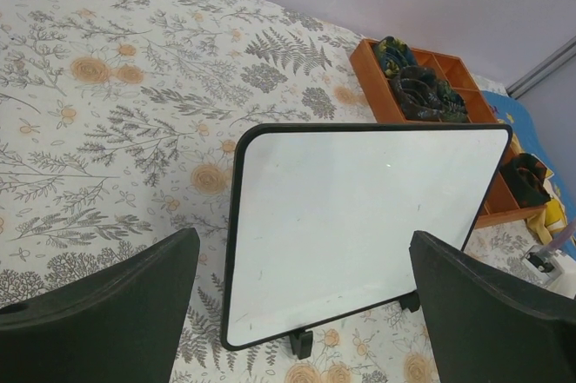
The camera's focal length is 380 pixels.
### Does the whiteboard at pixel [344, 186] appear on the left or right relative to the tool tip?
Right.

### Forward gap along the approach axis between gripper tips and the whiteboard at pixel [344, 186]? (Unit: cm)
11 cm.

